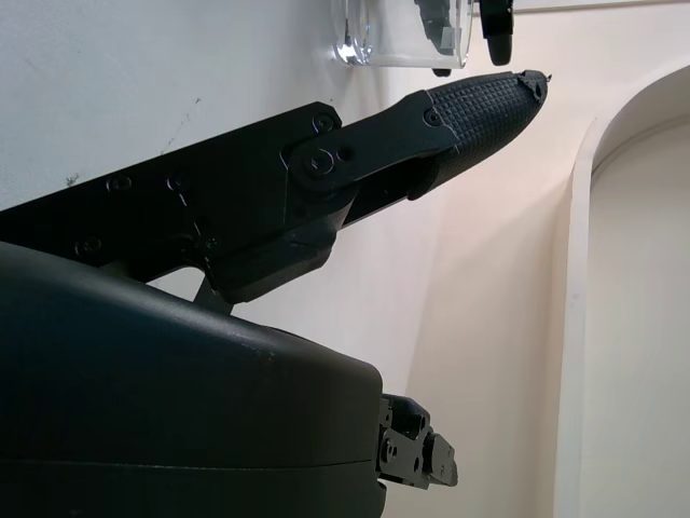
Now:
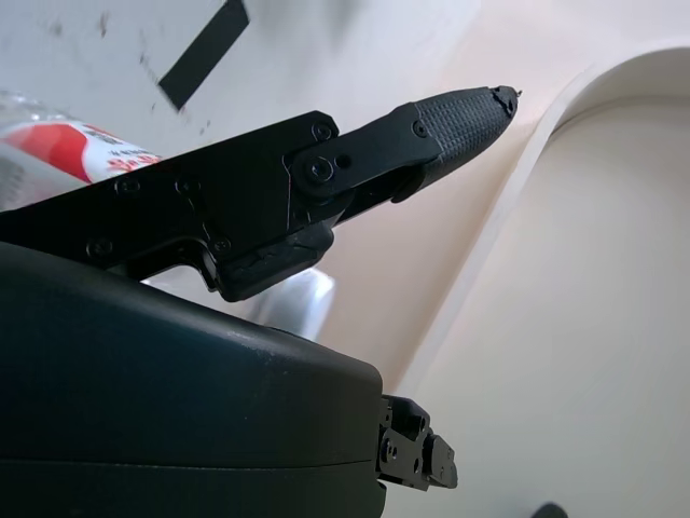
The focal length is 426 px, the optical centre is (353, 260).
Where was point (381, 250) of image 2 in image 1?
[459, 373]
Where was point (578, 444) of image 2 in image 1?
out of view
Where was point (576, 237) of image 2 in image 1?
[669, 285]
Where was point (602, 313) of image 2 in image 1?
out of view
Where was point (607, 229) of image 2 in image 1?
out of view
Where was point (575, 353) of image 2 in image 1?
out of view
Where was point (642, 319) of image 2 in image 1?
out of view
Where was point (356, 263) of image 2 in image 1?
[437, 397]
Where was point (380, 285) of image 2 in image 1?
[472, 413]
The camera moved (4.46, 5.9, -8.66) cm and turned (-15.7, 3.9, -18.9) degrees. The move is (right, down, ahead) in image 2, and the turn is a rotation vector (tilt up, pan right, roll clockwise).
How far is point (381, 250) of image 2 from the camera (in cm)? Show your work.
Match in image 1: (459, 373)
Lens distortion: small
With the camera's turn undone = (459, 373) rotated by (15.7, -3.9, 18.9) degrees = (404, 277)
Shift in y = 277 - 250 = 27 px
Pixels from centre = 277 - 260 = 17 px
Depth = (focal length * move down - pixels from centre * move ahead) / shift = (426 * 5.9 - 17 * (-8.66)) / 27 = (2513.4 - (-147.22)) / 27 = 2660.62 / 27 = 98.5 cm
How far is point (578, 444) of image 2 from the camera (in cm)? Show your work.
Match in image 1: out of view, so can't triangulate
Depth by eye: about 90.6 cm
